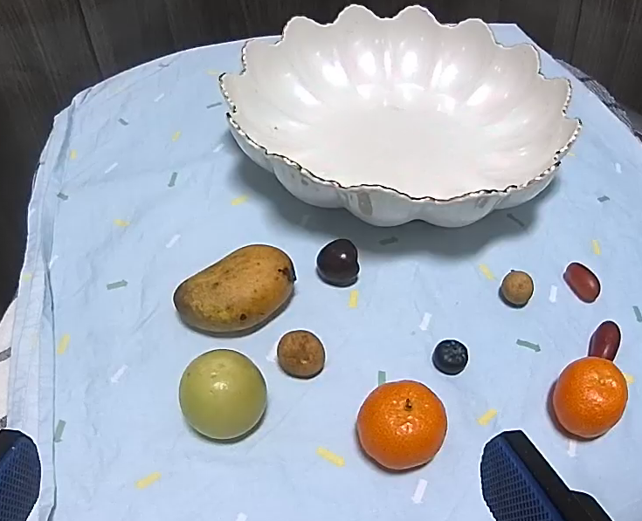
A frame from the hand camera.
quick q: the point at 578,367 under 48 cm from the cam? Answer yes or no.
Yes

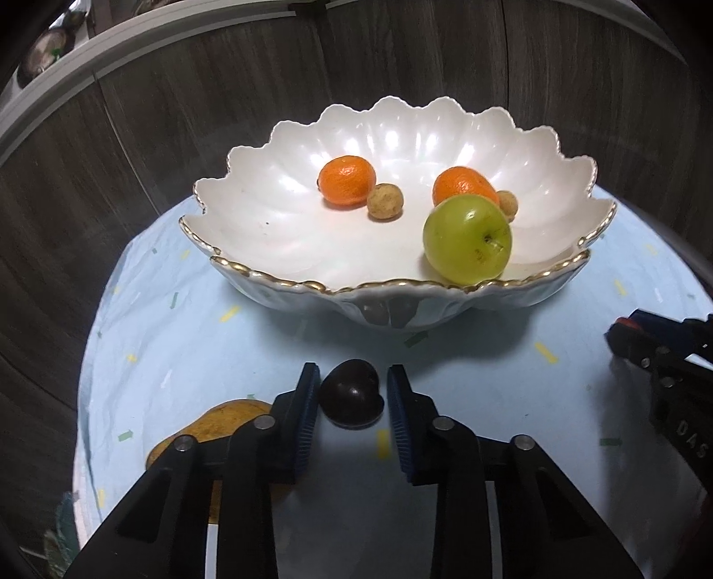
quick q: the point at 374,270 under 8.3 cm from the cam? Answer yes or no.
No

